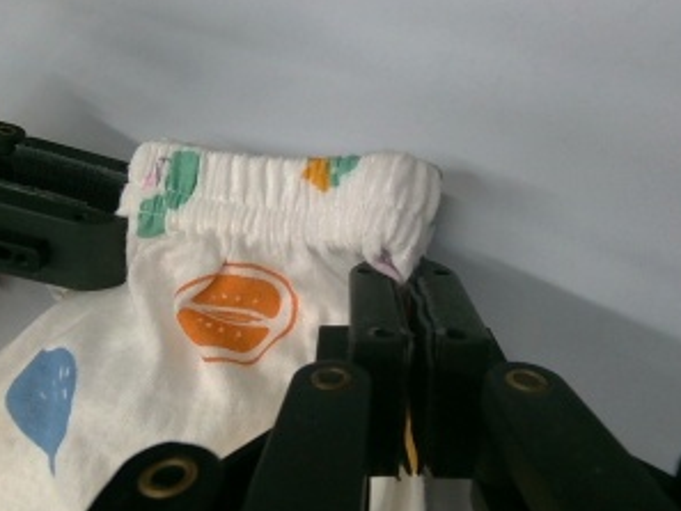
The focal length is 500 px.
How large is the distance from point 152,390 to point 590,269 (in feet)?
0.307

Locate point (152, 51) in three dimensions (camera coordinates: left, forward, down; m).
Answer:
(0.076, 0.202, -0.082)

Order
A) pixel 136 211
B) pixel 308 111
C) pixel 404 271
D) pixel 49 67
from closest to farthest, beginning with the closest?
pixel 404 271 → pixel 136 211 → pixel 308 111 → pixel 49 67

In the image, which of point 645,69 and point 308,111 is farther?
point 308,111

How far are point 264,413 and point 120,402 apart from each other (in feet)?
0.096

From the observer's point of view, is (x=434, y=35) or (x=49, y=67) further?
(x=49, y=67)

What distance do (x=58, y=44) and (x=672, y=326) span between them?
271 millimetres

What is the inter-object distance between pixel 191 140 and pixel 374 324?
12.3cm

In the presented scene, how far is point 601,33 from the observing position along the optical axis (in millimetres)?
121

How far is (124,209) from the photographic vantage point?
13.4 centimetres

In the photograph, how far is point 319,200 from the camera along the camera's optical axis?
0.359ft

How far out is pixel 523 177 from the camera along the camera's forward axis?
11.7 centimetres

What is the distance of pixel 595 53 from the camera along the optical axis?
0.392 feet

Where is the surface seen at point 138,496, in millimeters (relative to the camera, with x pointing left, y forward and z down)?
(20, 48, 23)

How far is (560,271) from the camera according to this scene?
10.6 centimetres

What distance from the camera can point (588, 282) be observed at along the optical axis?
103 millimetres

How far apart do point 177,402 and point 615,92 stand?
0.118m

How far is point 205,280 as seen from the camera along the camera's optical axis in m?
0.117

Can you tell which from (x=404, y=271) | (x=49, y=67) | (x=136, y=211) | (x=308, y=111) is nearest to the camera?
(x=404, y=271)

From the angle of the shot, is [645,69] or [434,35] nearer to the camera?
[645,69]

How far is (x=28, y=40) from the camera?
254 mm

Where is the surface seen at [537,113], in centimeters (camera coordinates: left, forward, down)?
(-4.8, 12.1, -3.5)
